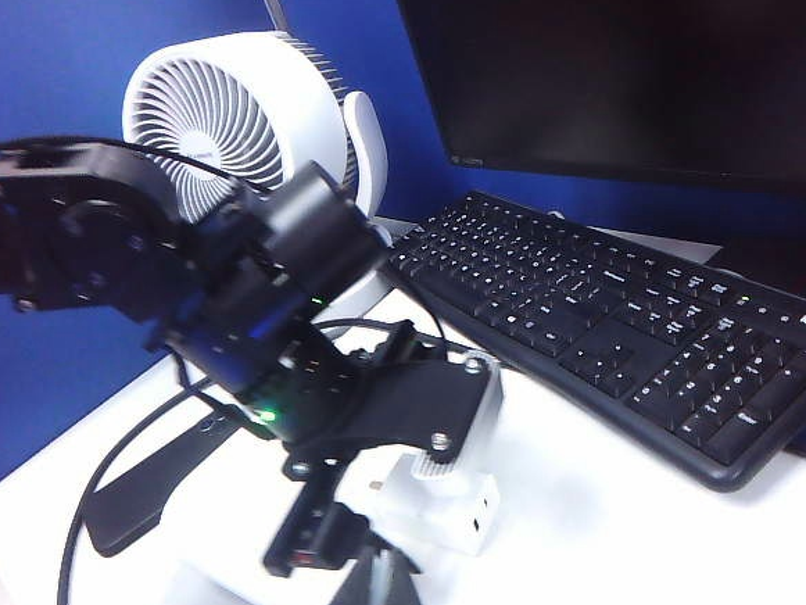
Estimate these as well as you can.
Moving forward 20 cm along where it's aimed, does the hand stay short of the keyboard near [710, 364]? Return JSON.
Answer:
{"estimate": true}
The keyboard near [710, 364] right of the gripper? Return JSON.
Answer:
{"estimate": true}
